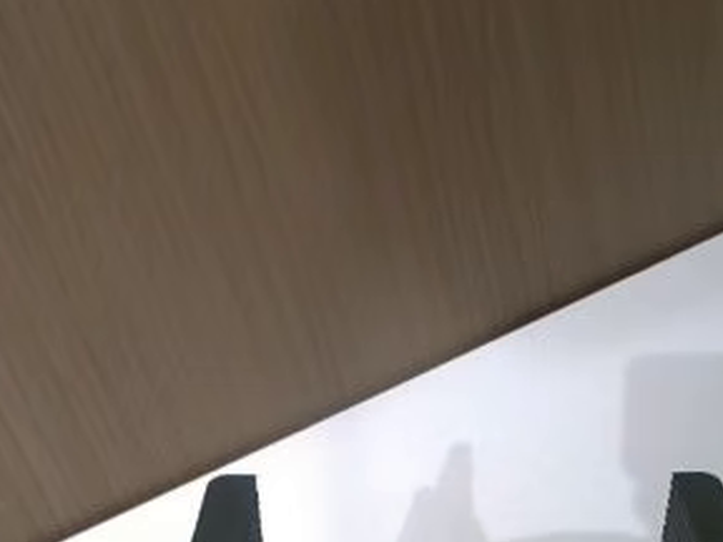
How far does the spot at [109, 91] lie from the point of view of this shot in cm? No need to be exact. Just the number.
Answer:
33
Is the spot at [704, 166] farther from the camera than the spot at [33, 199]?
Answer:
Yes
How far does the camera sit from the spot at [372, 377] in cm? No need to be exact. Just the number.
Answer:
42
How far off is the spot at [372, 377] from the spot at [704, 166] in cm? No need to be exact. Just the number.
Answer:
19
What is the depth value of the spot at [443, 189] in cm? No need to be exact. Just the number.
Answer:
40
